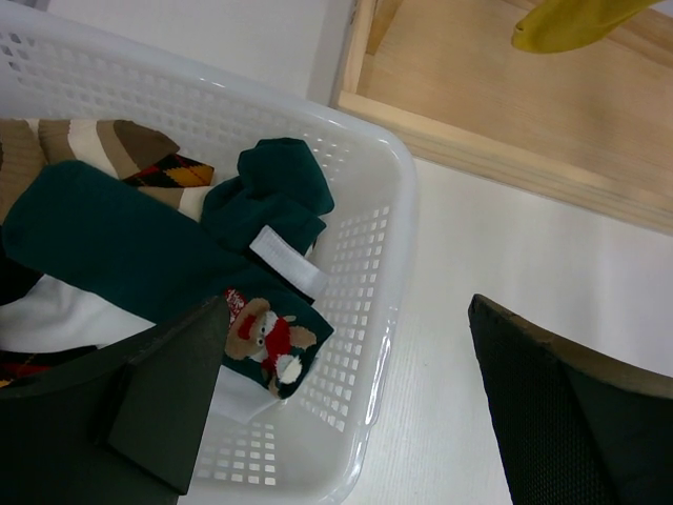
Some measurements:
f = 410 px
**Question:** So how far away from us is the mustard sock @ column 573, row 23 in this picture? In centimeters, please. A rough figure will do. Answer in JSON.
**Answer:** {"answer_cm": 27}

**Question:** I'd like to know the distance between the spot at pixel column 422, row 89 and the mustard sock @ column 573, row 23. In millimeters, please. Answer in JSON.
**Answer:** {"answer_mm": 175}

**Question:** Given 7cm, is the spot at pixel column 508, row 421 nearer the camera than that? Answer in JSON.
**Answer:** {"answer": false}

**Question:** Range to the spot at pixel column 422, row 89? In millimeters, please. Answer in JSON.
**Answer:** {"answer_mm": 428}

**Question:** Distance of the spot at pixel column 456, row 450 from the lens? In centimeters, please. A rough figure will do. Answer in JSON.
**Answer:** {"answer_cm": 38}

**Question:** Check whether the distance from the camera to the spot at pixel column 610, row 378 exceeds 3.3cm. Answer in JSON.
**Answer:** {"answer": true}

